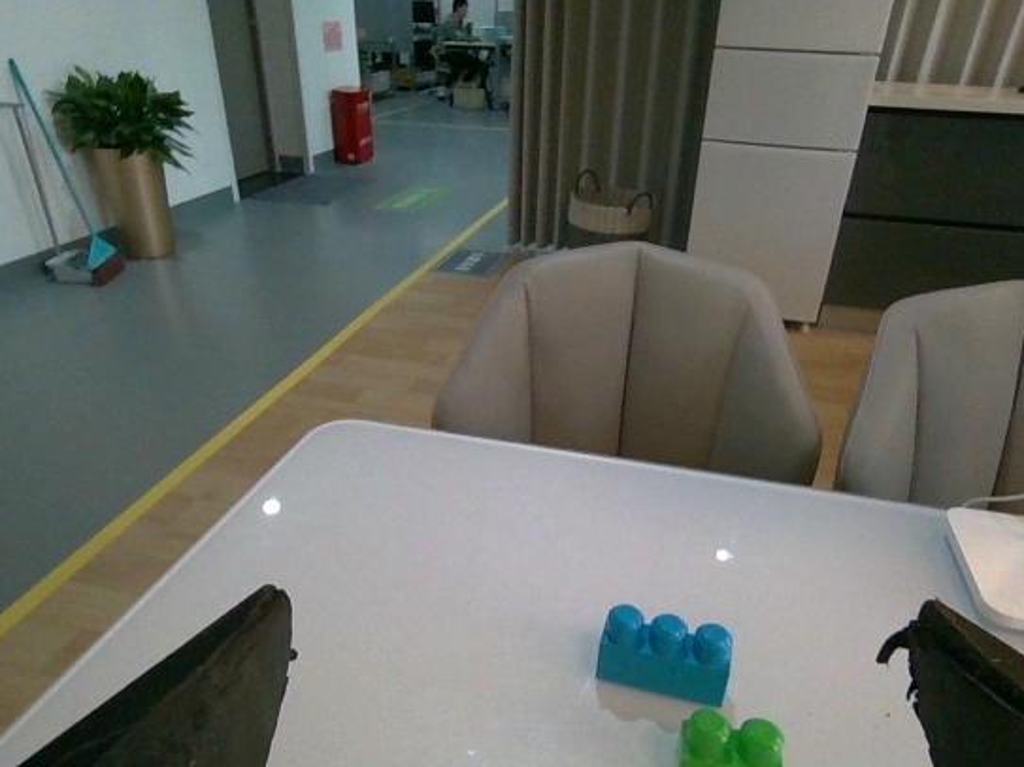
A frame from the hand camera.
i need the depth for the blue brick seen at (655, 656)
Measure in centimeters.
Approximately 54.5 cm
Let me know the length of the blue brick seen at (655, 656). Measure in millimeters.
Approximately 92 mm
